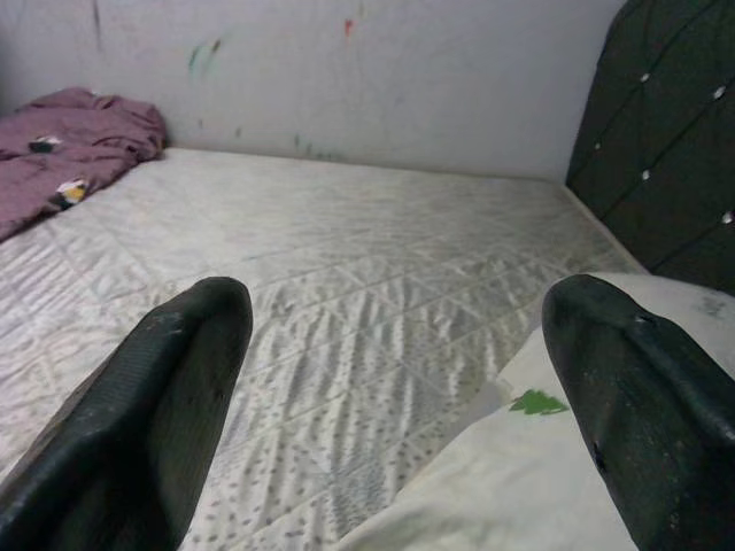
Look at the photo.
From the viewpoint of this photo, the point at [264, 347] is 65.4 centimeters away.
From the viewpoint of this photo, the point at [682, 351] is 6.7 centimeters away.
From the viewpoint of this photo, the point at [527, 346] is 51.1 centimeters away.
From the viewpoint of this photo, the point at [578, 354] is 8.7 centimeters away.
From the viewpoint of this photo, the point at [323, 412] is 55.7 centimeters away.
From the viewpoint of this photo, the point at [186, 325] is 7.3 centimeters away.
